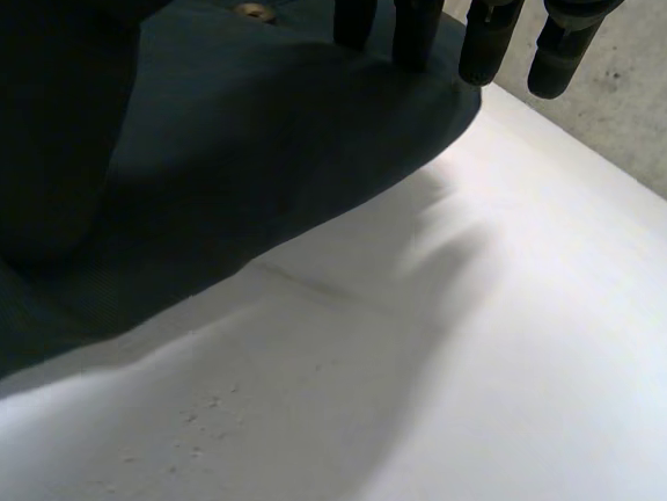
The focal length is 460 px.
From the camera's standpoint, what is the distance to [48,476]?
9.2 cm

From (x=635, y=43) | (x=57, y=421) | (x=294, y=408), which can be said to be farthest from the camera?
(x=635, y=43)

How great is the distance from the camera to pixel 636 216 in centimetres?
39.8

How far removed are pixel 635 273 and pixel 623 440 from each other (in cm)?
16.2

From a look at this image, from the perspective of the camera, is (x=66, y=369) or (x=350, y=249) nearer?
(x=66, y=369)

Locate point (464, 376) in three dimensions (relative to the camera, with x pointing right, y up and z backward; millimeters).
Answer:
(46, -44, -161)

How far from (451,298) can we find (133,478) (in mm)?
131

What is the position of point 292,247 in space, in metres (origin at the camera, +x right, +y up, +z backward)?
(-0.015, 0.001, -0.172)

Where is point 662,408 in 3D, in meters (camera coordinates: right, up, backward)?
(0.141, -0.068, -0.195)

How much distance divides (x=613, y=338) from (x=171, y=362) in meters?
0.21

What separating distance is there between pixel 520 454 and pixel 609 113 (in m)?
0.50

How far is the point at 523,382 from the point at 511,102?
44.9cm

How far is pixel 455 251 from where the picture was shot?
0.22m

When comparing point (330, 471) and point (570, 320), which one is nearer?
point (330, 471)

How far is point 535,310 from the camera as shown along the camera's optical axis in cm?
21.1

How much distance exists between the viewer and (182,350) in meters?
0.12

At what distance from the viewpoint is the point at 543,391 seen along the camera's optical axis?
0.17m

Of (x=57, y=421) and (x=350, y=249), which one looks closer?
(x=57, y=421)

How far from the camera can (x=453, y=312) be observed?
0.18m

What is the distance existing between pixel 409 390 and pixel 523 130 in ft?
1.27

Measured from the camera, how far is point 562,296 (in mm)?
230

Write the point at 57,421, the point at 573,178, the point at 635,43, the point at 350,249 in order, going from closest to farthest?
the point at 57,421, the point at 350,249, the point at 573,178, the point at 635,43

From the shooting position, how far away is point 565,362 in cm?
19.1
